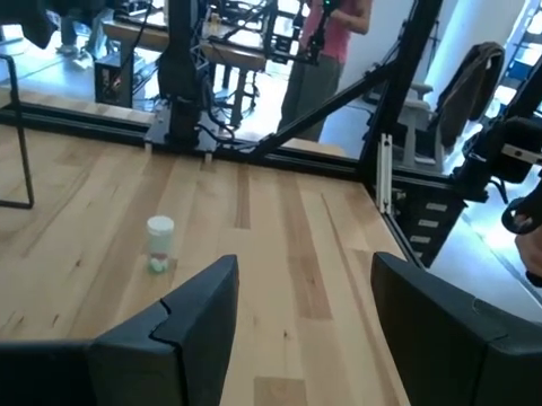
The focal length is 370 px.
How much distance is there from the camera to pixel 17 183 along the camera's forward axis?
19.25 inches

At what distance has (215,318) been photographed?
77 mm

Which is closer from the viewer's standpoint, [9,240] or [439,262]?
[9,240]

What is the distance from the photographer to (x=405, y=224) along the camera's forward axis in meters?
0.797

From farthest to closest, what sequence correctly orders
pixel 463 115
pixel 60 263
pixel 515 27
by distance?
1. pixel 515 27
2. pixel 463 115
3. pixel 60 263

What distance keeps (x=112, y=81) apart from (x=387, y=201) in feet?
7.356

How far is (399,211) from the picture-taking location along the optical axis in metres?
0.780

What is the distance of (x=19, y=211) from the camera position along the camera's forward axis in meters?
0.444

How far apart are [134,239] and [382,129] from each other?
48.4 cm

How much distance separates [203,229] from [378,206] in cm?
33.1

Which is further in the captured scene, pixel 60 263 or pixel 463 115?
pixel 463 115

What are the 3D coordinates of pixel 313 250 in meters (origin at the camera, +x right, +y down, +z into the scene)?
(0.058, 0.066, 0.505)

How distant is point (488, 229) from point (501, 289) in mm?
782

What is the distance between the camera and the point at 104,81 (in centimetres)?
238.4

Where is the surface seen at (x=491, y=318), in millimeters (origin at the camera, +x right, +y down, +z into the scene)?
(40, 21, 65)

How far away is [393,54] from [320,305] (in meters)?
0.456

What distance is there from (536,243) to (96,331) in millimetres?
407

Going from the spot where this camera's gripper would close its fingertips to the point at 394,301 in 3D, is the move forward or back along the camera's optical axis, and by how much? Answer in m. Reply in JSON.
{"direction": "back", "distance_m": 0.021}

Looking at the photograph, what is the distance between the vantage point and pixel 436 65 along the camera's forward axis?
3.717 metres

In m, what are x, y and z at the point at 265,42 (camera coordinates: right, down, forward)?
(-0.029, -0.923, 2.101)

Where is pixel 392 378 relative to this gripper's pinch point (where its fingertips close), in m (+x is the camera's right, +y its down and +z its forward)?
(0.107, 0.150, 0.241)

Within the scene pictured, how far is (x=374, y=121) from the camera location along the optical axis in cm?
68.9

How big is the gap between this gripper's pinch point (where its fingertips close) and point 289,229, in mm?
429

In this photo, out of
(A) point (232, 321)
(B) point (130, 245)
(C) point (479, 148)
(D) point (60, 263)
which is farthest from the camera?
(C) point (479, 148)

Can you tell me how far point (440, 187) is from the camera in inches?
29.96

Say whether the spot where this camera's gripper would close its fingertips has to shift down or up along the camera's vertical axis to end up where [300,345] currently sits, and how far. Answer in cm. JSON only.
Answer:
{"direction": "down", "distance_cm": 12.1}
